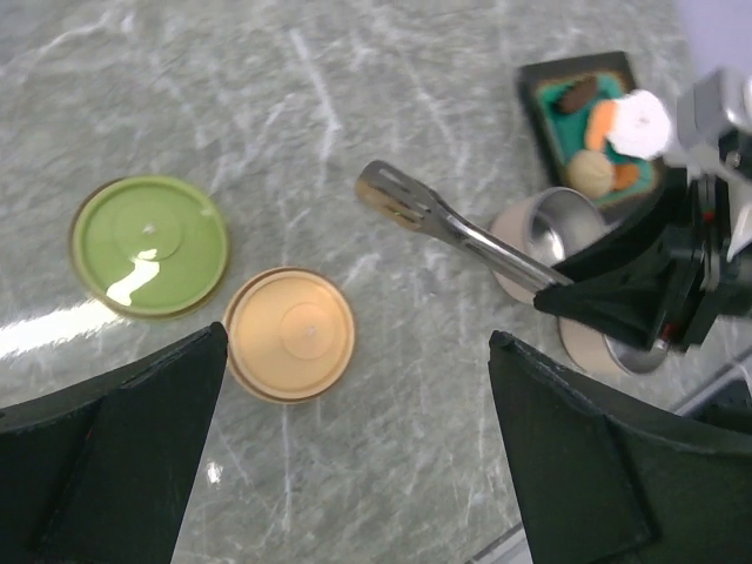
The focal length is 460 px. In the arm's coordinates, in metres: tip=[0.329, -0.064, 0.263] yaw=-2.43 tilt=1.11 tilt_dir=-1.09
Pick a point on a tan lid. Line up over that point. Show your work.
Tan lid: at (288, 320)
Spot straight below the gripper: (242, 353)
Offset right in the picture ≈ 0.035 m
Offset up in the picture ≈ 0.029 m
Picture right, in the arm's axes = (cos(yaw), sin(yaw)) = (cos(-2.43), sin(-2.43)) = (-0.757, -0.653)
Picture up, in the arm's axes = (-sin(yaw), cos(yaw)) = (0.653, -0.757)
Move = offset right × picture right + offset up × picture up = 0.035 × (-0.757, -0.653) + 0.029 × (0.653, -0.757) = (-0.008, -0.045) m
Goal = tip + move = (0.329, -0.064) + (-0.008, -0.045) = (0.321, -0.109) m
Length of the move = √((-0.008)² + (-0.045)²) = 0.046 m
Lined up to begin with (within 0.02 m)? 0.046 ≥ 0.02, so no
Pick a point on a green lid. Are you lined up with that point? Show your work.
Green lid: at (149, 246)
Spot straight below the gripper: (242, 353)
Offset right in the picture ≈ -0.074 m
Offset up in the picture ≈ 0.078 m
Picture right, in the arm's axes = (cos(yaw), sin(yaw)) = (cos(-2.43), sin(-2.43)) = (-0.757, -0.653)
Picture up, in the arm's axes = (-sin(yaw), cos(yaw)) = (0.653, -0.757)
Move = offset right × picture right + offset up × picture up = -0.074 × (-0.757, -0.653) + 0.078 × (0.653, -0.757) = (0.107, -0.011) m
Goal = tip + move = (0.329, -0.064) + (0.107, -0.011) = (0.436, -0.075) m
Length of the move = √(0.107² + (-0.011)²) = 0.108 m
Lined up (within 0.02 m)? 0.108 ≥ 0.02, so no
